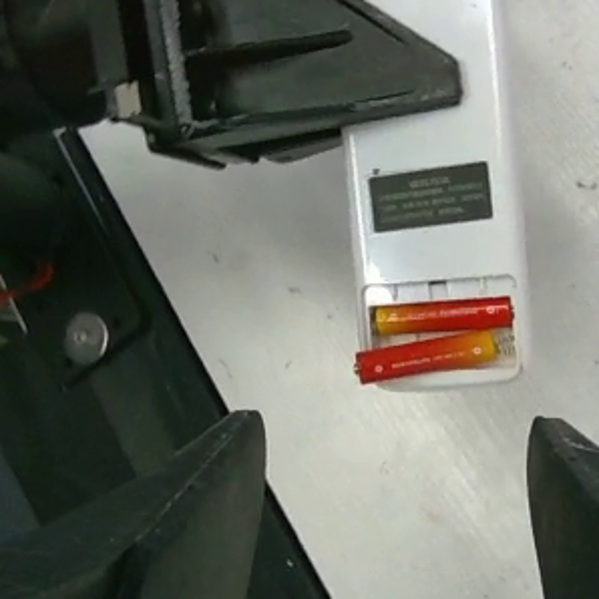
how long is the thing, the black label at (445, 195)
A: 10.9 cm
B: 2.0 cm
C: 6.2 cm
D: 3.5 cm
Answer: D
I need the width of the black label at (445, 195).
Answer: 1.7 cm
Estimate, in the real 3D scene, the distance from the red battery at (455, 352) to the black label at (445, 195).
A: 4.7 cm
B: 8.8 cm
Answer: A
